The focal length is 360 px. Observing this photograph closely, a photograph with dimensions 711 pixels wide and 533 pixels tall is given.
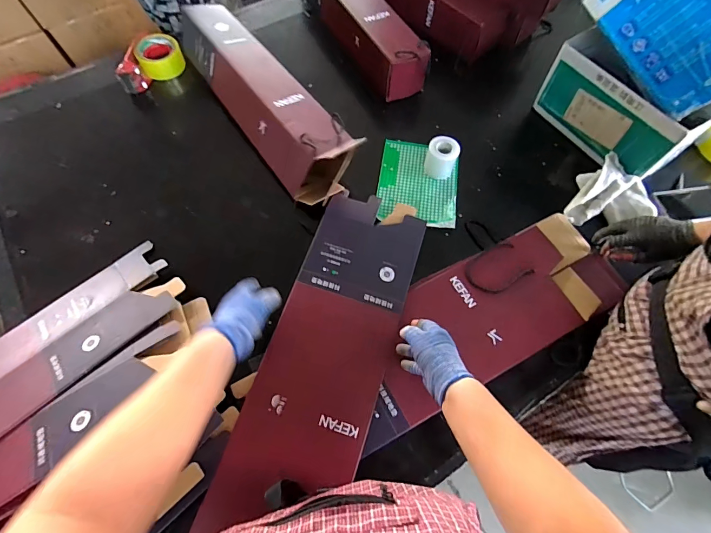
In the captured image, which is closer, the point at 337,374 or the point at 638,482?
the point at 337,374

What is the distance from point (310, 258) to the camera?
0.659 m

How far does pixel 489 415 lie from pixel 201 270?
513 mm

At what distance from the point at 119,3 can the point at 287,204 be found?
144.3 centimetres

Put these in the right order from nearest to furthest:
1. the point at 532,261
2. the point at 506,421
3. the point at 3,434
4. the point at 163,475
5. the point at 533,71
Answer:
the point at 163,475 < the point at 506,421 < the point at 3,434 < the point at 532,261 < the point at 533,71

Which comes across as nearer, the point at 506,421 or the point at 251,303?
the point at 506,421

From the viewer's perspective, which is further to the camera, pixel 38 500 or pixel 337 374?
pixel 337 374

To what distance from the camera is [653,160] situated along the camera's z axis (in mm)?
671

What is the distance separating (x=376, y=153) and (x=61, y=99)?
2.331ft

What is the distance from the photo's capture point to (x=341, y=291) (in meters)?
0.645

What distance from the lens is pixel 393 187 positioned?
757 mm

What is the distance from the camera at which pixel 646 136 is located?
2.146 ft

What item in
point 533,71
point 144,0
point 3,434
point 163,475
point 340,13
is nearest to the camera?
point 163,475

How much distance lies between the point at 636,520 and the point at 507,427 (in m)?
1.251

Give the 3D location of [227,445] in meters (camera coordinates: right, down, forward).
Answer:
(-0.188, 0.263, 0.535)

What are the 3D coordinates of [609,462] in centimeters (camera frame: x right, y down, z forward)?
(46.0, 35.6, 65.9)

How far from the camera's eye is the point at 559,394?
66.4cm

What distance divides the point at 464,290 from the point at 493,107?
1.751ft

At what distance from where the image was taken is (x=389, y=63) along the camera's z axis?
747 mm

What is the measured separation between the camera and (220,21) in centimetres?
77.8

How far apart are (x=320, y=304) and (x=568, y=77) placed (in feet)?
2.138

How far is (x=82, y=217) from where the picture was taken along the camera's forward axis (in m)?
0.717

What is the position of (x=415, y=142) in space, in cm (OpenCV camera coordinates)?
(13.2, -27.0, 79.4)
